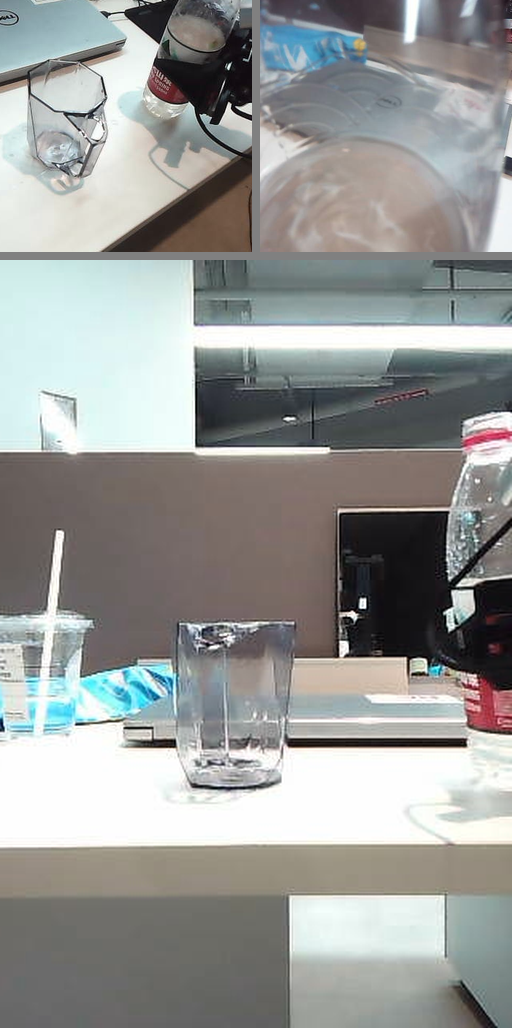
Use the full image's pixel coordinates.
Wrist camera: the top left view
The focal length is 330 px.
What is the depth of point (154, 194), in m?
0.39
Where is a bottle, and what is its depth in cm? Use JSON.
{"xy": [194, 29], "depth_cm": 36.2}
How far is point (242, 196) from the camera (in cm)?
147.5
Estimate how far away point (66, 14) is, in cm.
55.2
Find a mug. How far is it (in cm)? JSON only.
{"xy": [65, 116], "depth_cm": 30.3}
